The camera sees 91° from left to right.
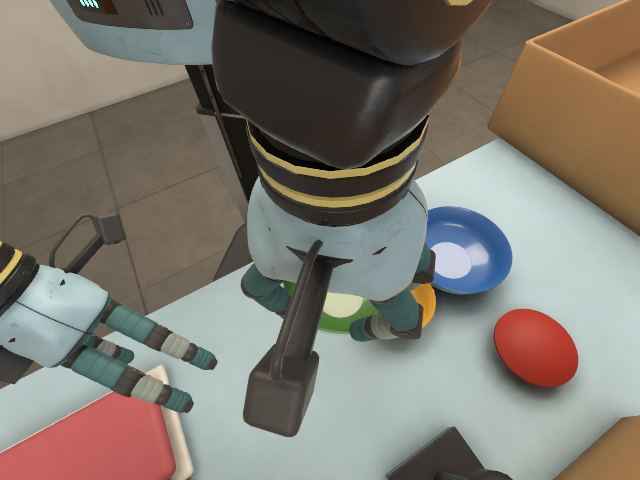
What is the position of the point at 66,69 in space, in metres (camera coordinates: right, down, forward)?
(-1.704, -1.146, 2.126)

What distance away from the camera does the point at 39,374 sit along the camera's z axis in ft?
1.844

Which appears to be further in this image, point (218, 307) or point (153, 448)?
point (218, 307)

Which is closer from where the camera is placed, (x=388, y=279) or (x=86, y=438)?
(x=388, y=279)

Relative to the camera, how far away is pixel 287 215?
0.118 meters

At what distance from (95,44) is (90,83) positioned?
7.568ft

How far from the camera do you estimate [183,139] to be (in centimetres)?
213.8

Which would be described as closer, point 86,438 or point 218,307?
point 86,438

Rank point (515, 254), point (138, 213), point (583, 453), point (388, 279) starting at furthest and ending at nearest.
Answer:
point (138, 213) > point (515, 254) > point (583, 453) > point (388, 279)

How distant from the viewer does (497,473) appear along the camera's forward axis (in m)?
0.279

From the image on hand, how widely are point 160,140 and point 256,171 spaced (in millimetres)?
1581

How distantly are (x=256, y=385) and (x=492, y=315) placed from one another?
1.959 ft

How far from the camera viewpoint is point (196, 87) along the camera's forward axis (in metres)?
0.741

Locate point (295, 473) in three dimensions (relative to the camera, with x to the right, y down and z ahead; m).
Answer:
(-0.036, 0.344, 0.466)

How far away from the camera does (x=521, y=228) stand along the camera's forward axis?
0.677 metres

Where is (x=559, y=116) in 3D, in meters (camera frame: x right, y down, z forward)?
(0.514, -0.265, 0.679)

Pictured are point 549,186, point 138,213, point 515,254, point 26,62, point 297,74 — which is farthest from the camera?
point 26,62

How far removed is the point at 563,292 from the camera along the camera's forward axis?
595mm

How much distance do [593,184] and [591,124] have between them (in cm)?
12.9

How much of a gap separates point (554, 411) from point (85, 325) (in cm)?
63.1

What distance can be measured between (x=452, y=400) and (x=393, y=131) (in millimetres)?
552

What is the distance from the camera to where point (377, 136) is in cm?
7.0

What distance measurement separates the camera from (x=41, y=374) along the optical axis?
0.562m
